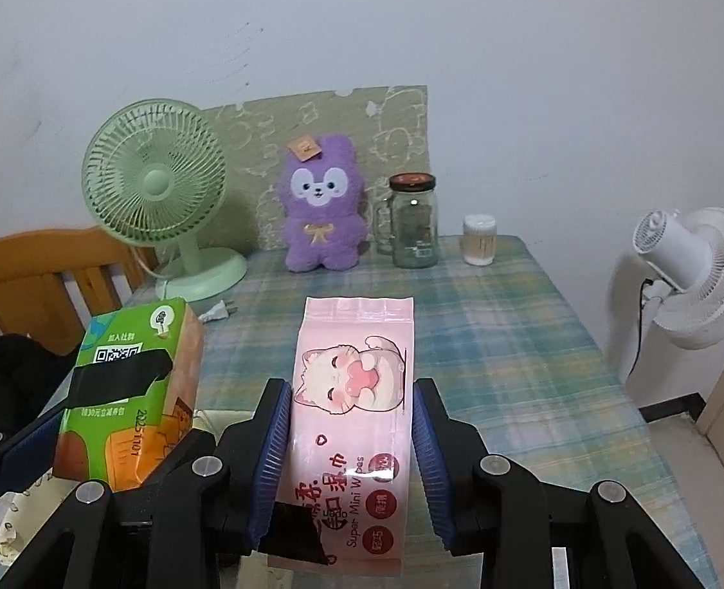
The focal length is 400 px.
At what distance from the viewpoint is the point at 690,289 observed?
1.807 ft

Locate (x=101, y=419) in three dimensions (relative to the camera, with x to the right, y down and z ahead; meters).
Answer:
(-0.085, 0.041, 0.105)

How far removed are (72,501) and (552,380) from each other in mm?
428

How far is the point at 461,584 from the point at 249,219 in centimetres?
66.3

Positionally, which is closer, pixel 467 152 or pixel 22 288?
pixel 467 152

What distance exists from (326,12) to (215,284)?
486mm

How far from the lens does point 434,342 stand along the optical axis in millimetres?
465

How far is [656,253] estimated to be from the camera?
0.55m

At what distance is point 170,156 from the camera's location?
46.1 cm

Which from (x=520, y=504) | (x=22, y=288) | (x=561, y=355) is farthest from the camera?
(x=22, y=288)

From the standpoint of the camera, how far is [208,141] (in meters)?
0.48

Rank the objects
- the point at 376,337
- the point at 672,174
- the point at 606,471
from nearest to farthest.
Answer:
1. the point at 376,337
2. the point at 606,471
3. the point at 672,174

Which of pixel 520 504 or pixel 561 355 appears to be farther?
pixel 561 355

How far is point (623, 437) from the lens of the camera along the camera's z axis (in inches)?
11.98

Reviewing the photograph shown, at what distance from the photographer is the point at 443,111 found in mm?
611

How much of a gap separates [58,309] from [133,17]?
706 millimetres

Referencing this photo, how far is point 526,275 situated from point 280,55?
0.54m

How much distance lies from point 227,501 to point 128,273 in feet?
2.62

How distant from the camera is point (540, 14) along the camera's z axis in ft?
1.66

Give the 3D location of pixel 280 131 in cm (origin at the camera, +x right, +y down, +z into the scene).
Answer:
(-13.9, -27.9, 63.0)

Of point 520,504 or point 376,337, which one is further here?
point 376,337

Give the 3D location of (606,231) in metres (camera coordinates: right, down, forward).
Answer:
(0.512, -0.130, 0.711)

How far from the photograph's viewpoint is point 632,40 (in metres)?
0.51
